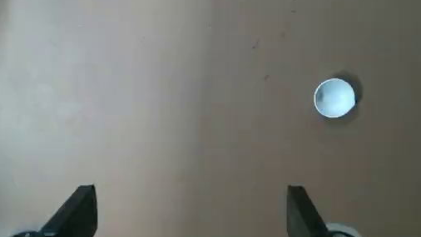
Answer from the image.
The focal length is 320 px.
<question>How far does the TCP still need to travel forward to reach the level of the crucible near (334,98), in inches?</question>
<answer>15.3 in</answer>
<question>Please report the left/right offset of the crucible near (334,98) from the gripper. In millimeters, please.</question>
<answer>213 mm to the right</answer>
